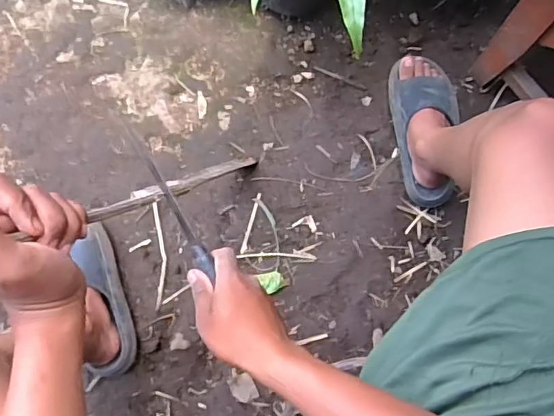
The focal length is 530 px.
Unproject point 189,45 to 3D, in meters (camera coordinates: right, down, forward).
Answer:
(-0.164, -0.317, 1.038)

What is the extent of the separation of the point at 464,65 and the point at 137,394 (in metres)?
0.871

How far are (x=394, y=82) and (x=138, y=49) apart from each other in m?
0.495

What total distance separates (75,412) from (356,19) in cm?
56.2

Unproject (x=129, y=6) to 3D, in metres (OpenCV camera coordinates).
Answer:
(-0.280, -0.393, 1.050)

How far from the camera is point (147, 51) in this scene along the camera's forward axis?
103.8cm

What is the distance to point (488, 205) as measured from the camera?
47.2cm

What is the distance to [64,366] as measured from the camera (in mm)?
373

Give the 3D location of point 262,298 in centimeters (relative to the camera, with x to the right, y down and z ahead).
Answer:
(-1.2, 9.0, 53.6)

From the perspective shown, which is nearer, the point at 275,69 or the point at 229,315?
the point at 229,315

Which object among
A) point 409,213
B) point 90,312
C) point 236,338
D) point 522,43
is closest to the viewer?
point 236,338

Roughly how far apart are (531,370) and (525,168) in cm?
17.4

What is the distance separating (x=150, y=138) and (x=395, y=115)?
45.6cm

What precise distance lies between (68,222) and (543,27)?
2.245 ft

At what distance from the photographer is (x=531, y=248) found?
0.421 meters

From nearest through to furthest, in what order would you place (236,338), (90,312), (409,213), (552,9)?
(236,338)
(552,9)
(90,312)
(409,213)

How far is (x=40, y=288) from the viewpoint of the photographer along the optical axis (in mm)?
358

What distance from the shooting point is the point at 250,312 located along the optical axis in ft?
1.697

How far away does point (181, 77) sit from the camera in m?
1.024

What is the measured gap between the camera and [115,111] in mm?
1019

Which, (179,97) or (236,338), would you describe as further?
(179,97)

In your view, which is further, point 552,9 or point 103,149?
point 103,149

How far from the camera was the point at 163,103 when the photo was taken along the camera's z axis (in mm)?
1010
